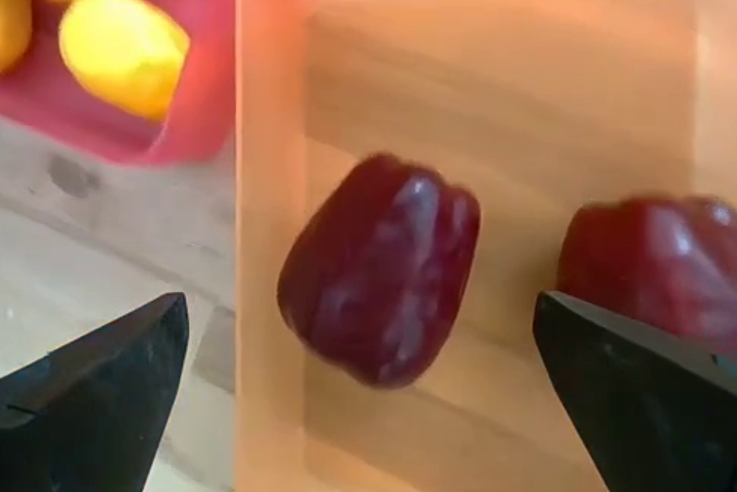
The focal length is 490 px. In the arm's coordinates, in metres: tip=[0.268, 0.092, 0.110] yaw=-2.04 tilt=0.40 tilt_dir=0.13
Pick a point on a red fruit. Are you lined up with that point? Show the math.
Red fruit: pixel (374, 273)
Spot straight below the gripper: (397, 279)
Error right in the image ≈ -0.008 m
Error up in the image ≈ 0.002 m
Image right, in the arm's axes = (cos(yaw), sin(yaw)) = (cos(-2.04), sin(-2.04)) = (-0.452, -0.892)
Image up, in the arm's axes = (-sin(yaw), cos(yaw)) = (0.892, -0.452)
Move = error right × image right + error up × image up = -0.008 × (-0.452, -0.892) + 0.002 × (0.892, -0.452) = (0.005, 0.006) m
Goal = tip + move = (0.268, 0.092) + (0.005, 0.006) = (0.273, 0.098) m
Length of the move = √(0.005² + 0.006²) = 0.008 m
Lined up (within 0.02 m)? 0.008 < 0.02, so yes
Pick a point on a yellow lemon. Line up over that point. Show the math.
Yellow lemon: pixel (123, 38)
Spot straight below the gripper: (397, 279)
Error right in the image ≈ -0.115 m
Error up in the image ≈ 0.096 m
Image right, in the arm's axes = (cos(yaw), sin(yaw)) = (cos(-2.04), sin(-2.04)) = (-0.452, -0.892)
Image up, in the arm's axes = (-sin(yaw), cos(yaw)) = (0.892, -0.452)
Move = error right × image right + error up × image up = -0.115 × (-0.452, -0.892) + 0.096 × (0.892, -0.452) = (0.138, 0.059) m
Goal = tip + move = (0.268, 0.092) + (0.138, 0.059) = (0.406, 0.151) m
Length of the move = √(0.138² + 0.059²) = 0.150 m
Lined up already (within 0.02 m)? 0.150 ≥ 0.02, so no
